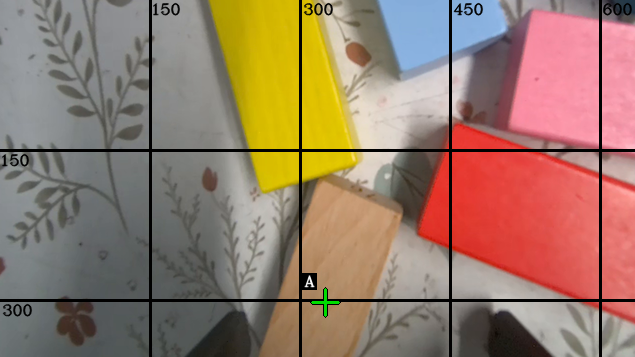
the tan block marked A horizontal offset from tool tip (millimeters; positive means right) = -11
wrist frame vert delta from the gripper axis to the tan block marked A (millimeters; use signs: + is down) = -10
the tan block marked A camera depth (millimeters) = 89
